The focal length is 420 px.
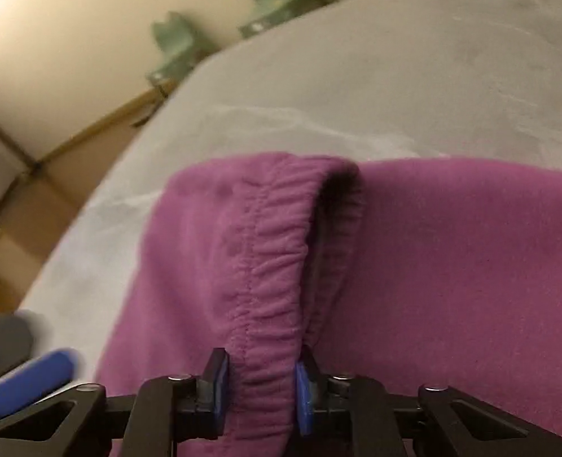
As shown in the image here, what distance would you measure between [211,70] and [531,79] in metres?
0.625

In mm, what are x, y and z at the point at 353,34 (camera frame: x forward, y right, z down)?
(489, 92, -247)

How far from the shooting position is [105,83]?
2.991 metres

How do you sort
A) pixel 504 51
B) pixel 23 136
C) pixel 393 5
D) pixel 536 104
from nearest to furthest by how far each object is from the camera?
pixel 536 104 < pixel 504 51 < pixel 393 5 < pixel 23 136

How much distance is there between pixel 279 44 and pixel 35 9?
2989mm

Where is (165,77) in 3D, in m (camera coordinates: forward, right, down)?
(2.304, -0.667, -0.904)

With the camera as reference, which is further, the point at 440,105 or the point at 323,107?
the point at 323,107

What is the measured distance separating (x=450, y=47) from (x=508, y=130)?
0.147m

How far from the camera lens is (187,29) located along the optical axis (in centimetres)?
225.8

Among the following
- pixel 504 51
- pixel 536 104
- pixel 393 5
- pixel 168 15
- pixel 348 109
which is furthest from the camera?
pixel 168 15

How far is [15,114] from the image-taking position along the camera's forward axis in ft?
12.812

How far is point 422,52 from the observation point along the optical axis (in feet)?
1.199

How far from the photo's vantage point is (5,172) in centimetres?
463.9

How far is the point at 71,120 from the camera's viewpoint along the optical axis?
3619mm

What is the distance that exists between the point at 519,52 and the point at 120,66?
9.949 ft

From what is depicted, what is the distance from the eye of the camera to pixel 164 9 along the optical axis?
2.222 m

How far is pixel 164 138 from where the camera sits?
2.125 feet

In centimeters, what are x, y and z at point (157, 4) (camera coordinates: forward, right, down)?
(220.4, -72.2, -136.7)

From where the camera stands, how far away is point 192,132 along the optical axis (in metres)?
0.577

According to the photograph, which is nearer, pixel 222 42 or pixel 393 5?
pixel 393 5

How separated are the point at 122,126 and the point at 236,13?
5.274ft

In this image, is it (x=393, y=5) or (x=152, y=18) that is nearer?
(x=393, y=5)

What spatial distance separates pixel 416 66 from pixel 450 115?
97 millimetres
